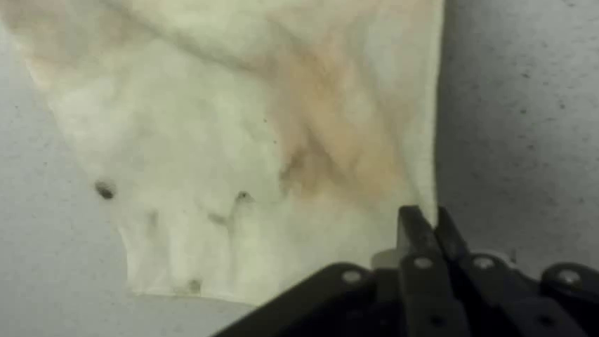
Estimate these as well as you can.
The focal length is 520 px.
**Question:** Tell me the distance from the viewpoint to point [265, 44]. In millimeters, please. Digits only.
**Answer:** 251

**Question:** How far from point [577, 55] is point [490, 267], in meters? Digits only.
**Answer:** 0.146

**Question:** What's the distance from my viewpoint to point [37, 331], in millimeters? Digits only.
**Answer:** 456

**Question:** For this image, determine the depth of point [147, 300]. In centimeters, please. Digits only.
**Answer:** 39.0

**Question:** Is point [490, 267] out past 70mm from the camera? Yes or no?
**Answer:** Yes

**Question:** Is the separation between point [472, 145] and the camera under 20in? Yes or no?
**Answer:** Yes

